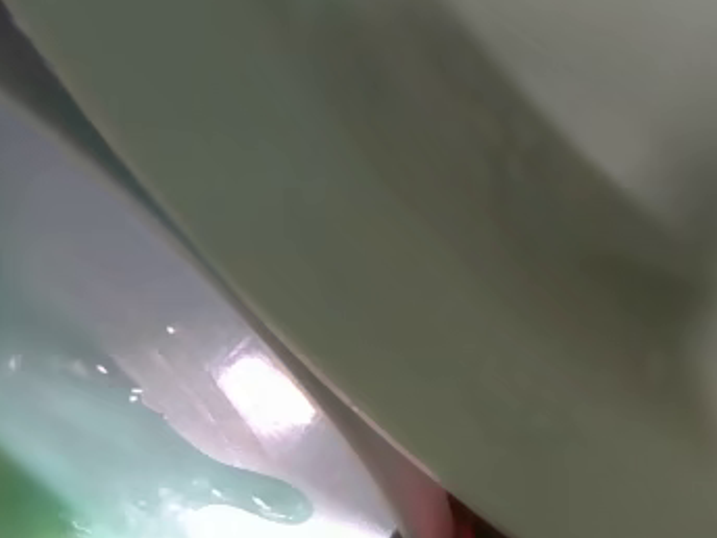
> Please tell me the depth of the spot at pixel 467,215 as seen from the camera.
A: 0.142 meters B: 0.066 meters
B
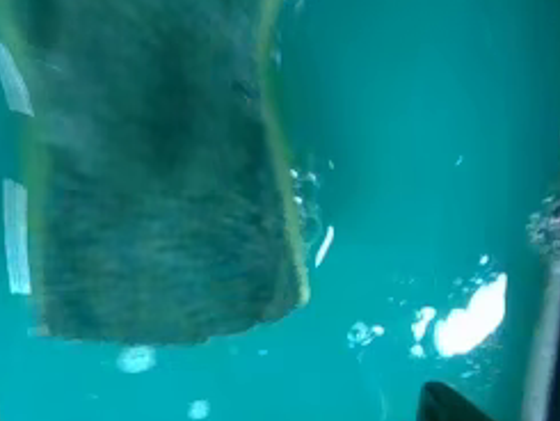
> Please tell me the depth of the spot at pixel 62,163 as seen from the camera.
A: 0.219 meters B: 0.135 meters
B
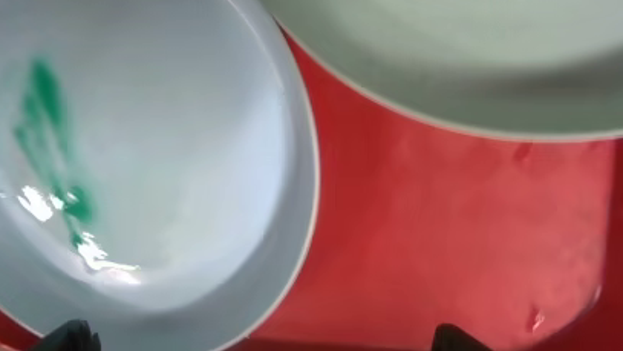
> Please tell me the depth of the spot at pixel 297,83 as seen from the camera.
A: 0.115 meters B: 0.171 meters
B
